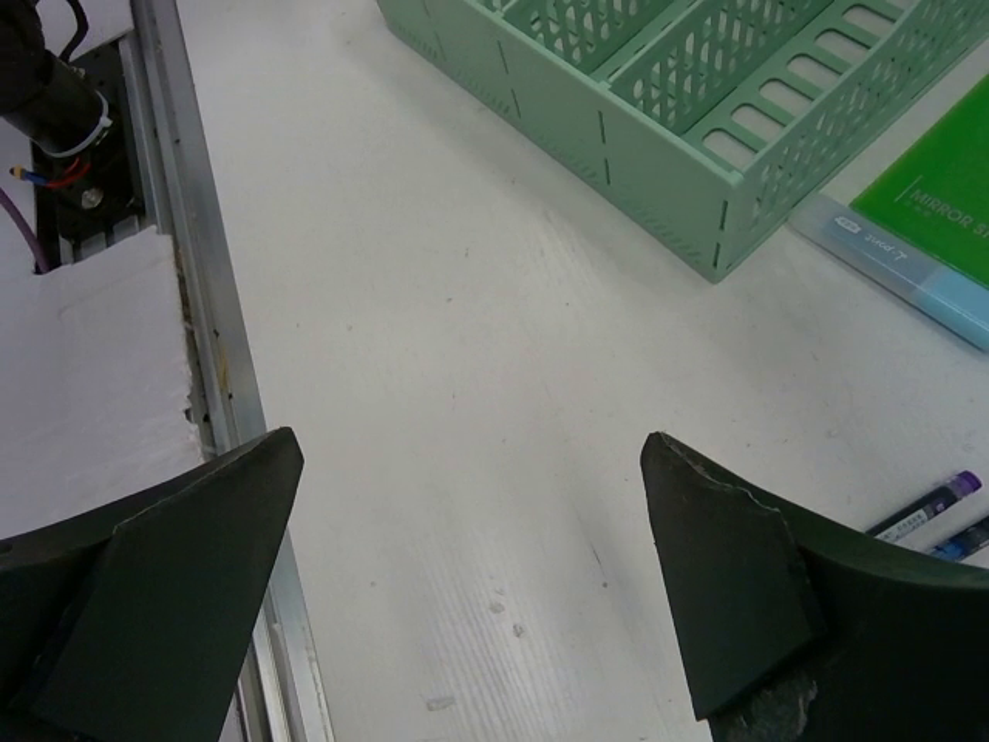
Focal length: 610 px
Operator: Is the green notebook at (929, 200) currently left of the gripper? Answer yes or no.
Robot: no
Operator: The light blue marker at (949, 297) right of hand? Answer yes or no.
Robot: yes
